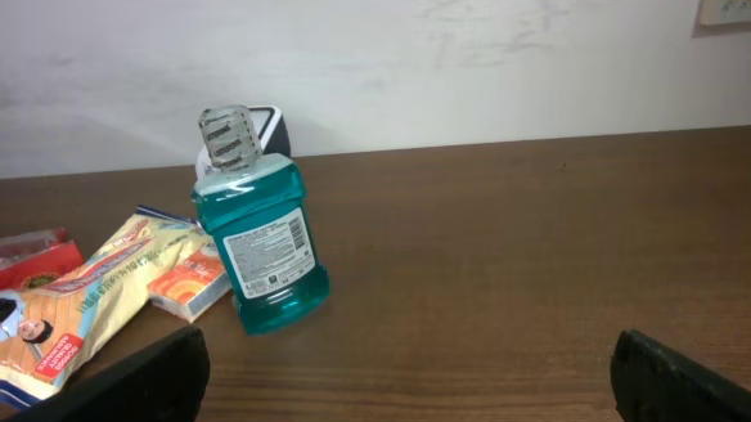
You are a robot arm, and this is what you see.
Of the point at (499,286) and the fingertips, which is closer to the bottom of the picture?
the fingertips
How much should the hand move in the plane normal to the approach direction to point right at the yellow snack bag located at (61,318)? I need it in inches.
10.2 to the left and 5.4 down
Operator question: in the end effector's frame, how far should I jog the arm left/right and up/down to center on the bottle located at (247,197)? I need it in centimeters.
10.9 to the left and 4.5 down
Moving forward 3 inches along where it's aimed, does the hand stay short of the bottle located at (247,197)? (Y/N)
Y
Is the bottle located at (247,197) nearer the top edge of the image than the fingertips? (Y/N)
Y
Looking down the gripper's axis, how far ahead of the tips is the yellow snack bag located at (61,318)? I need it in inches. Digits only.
6.6
